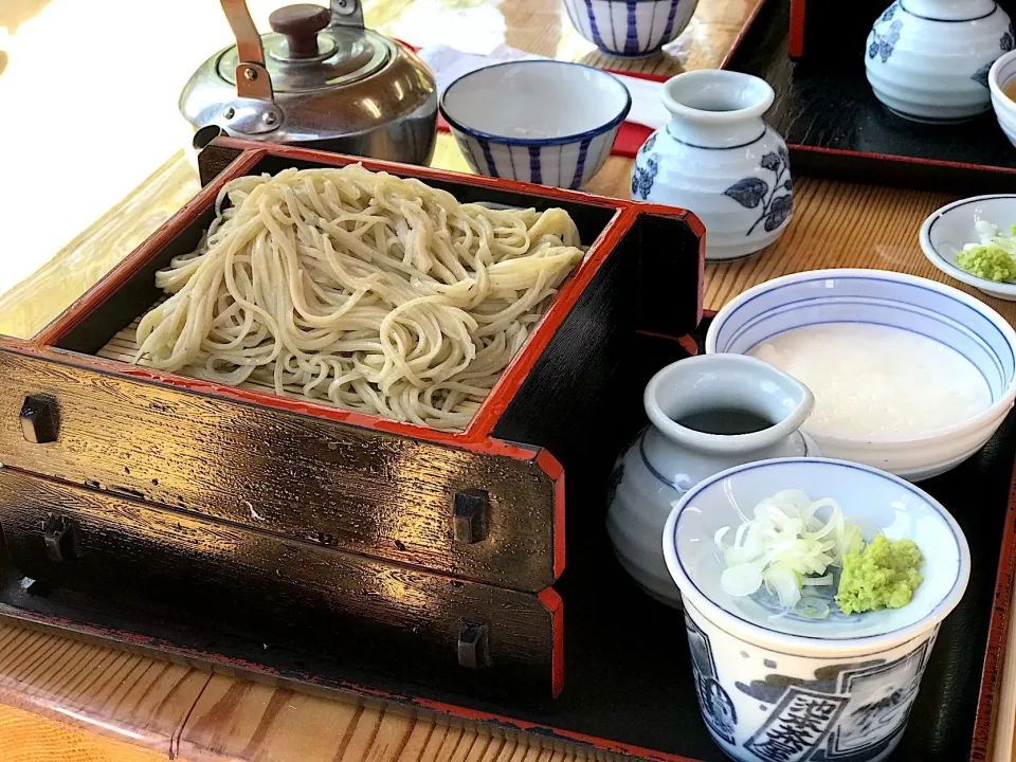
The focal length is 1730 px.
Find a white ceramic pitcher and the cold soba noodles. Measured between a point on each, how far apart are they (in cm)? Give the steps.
White ceramic pitcher: at (697, 448), depth ≈ 63.2 cm
Cold soba noodles: at (361, 292), depth ≈ 66.2 cm
Difference across the image ≈ 13.9 cm
Depth difference = 66.2 − 63.2 = 3.0 cm
Total distance = √(difference across the image² + depth difference²) = √(13.9² + 3.0²) = 14.2 cm
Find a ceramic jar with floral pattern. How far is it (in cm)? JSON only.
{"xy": [719, 161], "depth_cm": 81.8}
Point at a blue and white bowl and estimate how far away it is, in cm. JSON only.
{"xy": [536, 120], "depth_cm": 93.0}
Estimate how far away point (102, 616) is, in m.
0.660
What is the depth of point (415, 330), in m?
0.653
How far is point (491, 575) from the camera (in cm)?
60.2
